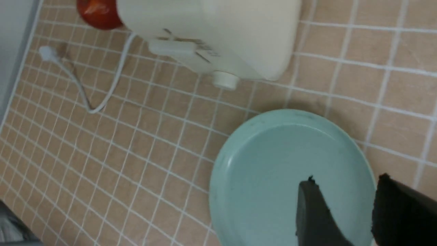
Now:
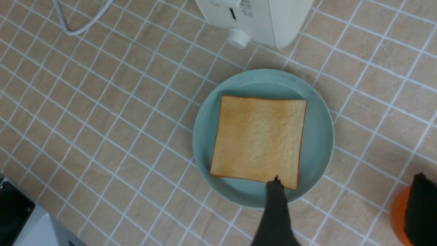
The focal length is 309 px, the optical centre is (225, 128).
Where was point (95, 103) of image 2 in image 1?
[119, 174]
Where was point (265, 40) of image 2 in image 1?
[252, 76]
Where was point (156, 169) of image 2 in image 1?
[178, 240]
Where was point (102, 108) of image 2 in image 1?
[125, 179]
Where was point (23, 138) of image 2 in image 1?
[67, 217]
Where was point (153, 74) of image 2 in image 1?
[162, 135]
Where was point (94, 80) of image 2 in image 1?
[115, 152]
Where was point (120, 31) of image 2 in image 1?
[131, 99]
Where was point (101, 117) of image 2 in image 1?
[125, 188]
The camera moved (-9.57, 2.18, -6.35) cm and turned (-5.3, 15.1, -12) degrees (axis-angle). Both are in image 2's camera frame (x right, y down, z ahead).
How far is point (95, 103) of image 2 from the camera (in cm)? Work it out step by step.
In image 1: (119, 174)
Lens distortion: small
Without the rotation = (119, 174) rotated by (5.3, -15.1, 12) degrees = (12, 114)
Parallax in x = 12 - 95 = -83 px
Pixels from centre = 12 - 225 = -213 px
Depth = (focal length × move right - pixels from centre × move ahead) / parallax = (309 × (-9.57) - (-213) × (-6.35)) / (-83) = (-2957.13 - 1352.55) / (-83) = -4309.68 / (-83) = 51.9 cm
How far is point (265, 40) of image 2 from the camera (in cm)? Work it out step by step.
In image 1: (252, 76)
Lens distortion: small
Without the rotation = (252, 76) rotated by (5.3, -15.1, 12) degrees = (184, 44)
Parallax in x = 184 - 265 = -81 px
Pixels from centre = 184 - 225 = -41 px
Depth = (focal length × move right - pixels from centre × move ahead) / parallax = (309 × (-9.57) - (-41) × (-6.35)) / (-81) = (-2957.13 - 260.35) / (-81) = -3217.48 / (-81) = 39.7 cm
